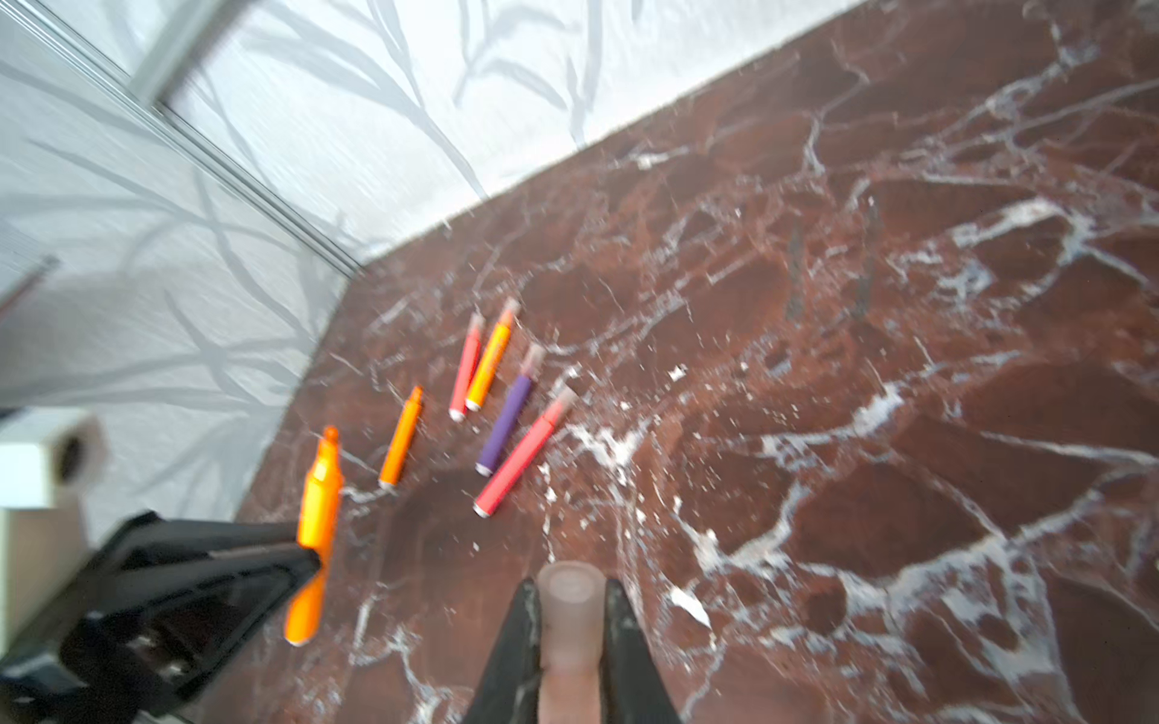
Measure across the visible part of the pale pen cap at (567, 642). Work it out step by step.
Actual span ≈ 1.1 cm
Endpoints: (540, 642), (603, 642)
Span in the image = 603 - 540 = 63 px
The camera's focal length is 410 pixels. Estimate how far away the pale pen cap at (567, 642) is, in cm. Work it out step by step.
Distance from the camera = focal length * actual span / span in the image = 410 * 1.1 / 63 = 7.2 cm
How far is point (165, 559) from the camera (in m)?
0.198
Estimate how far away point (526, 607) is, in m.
0.080
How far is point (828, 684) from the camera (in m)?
0.204
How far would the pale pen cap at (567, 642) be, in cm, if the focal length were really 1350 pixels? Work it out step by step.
Distance from the camera = focal length * actual span / span in the image = 1350 * 1.1 / 63 = 23.6 cm
